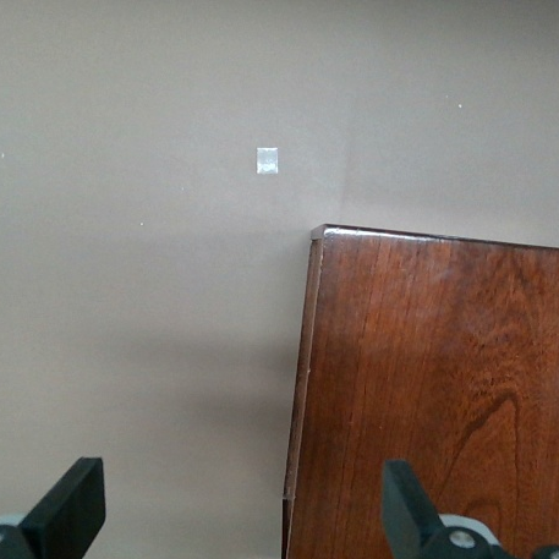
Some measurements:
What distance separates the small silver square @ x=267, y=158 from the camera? 55.2 centimeters
